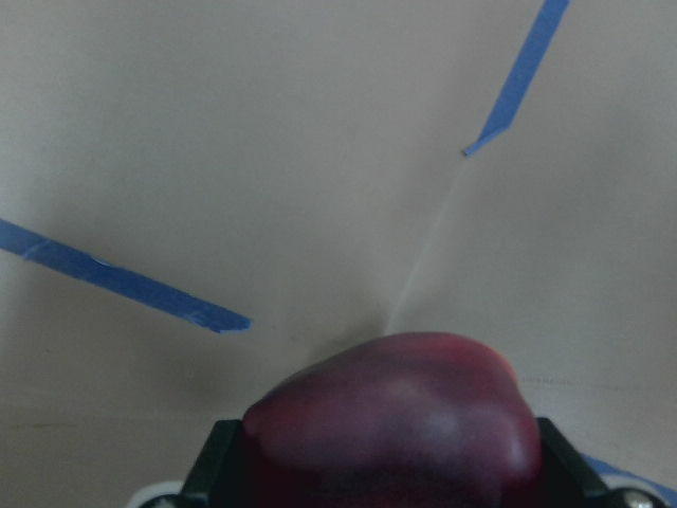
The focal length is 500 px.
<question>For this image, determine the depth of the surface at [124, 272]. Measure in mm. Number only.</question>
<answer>189</answer>
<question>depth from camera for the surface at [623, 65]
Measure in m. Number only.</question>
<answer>0.204</answer>
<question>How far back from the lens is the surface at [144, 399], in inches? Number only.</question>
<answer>7.8</answer>
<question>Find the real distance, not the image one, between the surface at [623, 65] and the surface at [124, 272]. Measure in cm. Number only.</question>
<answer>21.8</answer>
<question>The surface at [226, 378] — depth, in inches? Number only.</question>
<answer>8.0</answer>
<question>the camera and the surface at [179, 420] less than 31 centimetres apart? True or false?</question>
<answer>true</answer>
